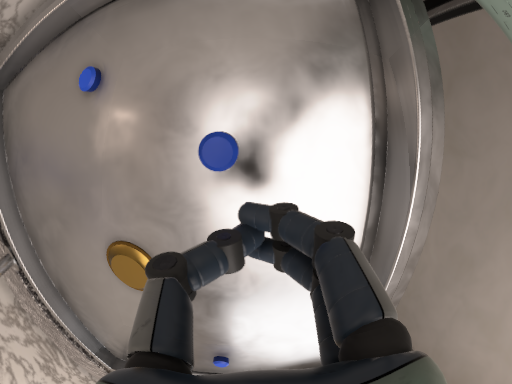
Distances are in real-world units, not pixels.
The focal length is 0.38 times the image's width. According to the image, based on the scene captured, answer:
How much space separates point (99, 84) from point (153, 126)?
0.294 feet

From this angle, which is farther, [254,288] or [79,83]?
[254,288]

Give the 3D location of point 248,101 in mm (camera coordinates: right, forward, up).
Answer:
(-6, 157, 78)

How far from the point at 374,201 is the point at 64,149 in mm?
380

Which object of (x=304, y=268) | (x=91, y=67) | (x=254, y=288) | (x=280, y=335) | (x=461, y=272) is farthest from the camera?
(x=461, y=272)

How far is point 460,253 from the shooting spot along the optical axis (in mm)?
827

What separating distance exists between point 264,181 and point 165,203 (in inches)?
3.98

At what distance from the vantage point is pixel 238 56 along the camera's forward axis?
143 millimetres

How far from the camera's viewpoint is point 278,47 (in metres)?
0.142

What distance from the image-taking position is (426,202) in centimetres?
20.5

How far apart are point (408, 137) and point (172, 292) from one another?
0.210 m

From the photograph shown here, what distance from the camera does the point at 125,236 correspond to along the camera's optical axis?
0.636 feet

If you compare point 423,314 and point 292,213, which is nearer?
point 292,213

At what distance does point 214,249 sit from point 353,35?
0.224 metres

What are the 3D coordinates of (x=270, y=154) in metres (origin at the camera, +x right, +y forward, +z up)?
(0.013, 0.173, 0.033)

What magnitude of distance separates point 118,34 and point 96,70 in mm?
45

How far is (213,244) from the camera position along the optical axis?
0.302 ft

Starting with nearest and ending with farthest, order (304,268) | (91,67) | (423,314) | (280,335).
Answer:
(304,268) < (91,67) < (280,335) < (423,314)

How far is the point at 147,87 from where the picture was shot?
0.146m

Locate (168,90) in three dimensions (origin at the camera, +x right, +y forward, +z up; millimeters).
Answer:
(-79, 149, 92)

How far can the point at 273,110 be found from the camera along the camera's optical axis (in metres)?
0.161

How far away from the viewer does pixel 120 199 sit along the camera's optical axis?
17.9 centimetres

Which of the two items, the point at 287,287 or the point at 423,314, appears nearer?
the point at 287,287
